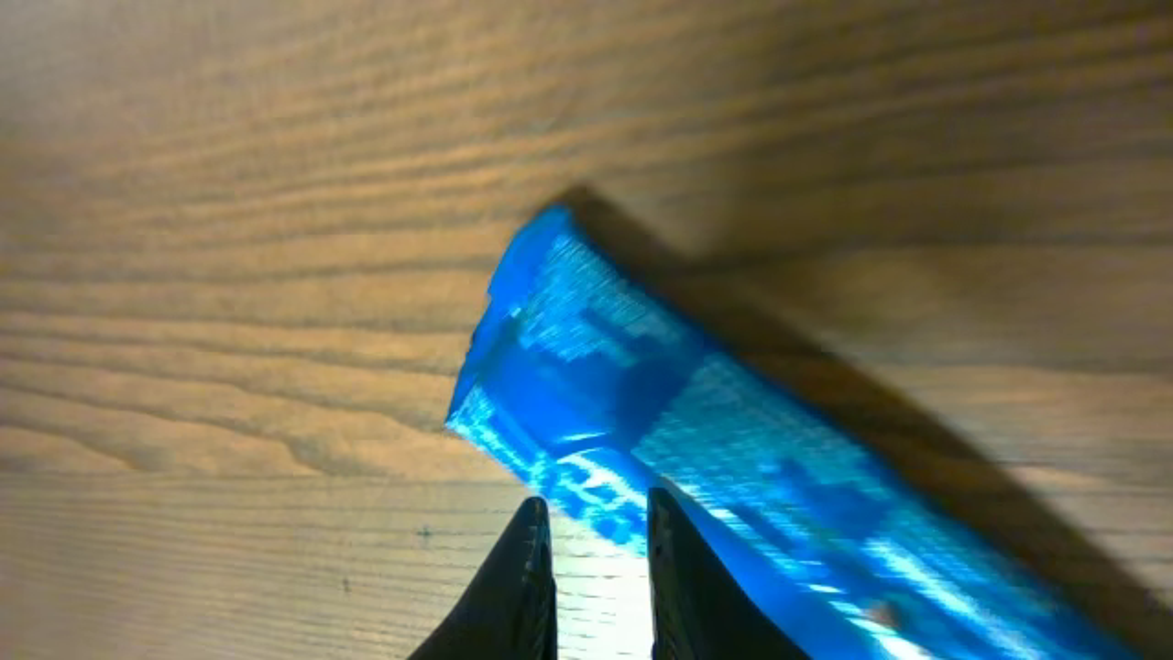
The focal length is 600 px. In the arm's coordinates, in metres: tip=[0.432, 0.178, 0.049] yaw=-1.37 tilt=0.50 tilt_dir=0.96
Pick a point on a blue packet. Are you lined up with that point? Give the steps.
Blue packet: pixel (734, 439)
Spot straight below the gripper: (629, 489)
Gap right in the image ≈ 0.020 m
Gap up in the image ≈ 0.011 m
Image right, in the arm's axes = (cos(yaw), sin(yaw)) = (cos(-1.37), sin(-1.37)) = (0.199, -0.980)
Image up, in the arm's axes = (-sin(yaw), cos(yaw)) = (0.980, 0.199)
Move = gap right × image right + gap up × image up = 0.020 × (0.199, -0.980) + 0.011 × (0.980, 0.199) = (0.015, -0.017) m
Target = tip + move = (0.432, 0.178) + (0.015, -0.017) = (0.447, 0.161) m
Distance to move = √(0.015² + (-0.017)²) = 0.023 m
Lined up (within 0.02 m)? 0.023 ≥ 0.02, so no
